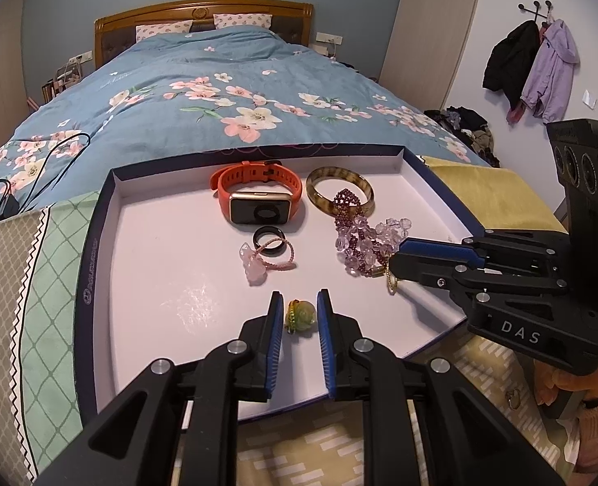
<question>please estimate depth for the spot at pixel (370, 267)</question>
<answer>Maybe 17.2 centimetres.</answer>
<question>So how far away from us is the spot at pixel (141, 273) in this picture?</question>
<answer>Close to 14.1 centimetres.</answer>
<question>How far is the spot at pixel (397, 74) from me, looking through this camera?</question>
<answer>188.7 centimetres.</answer>
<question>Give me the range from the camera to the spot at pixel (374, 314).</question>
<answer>I'd say 15.1 centimetres.</answer>
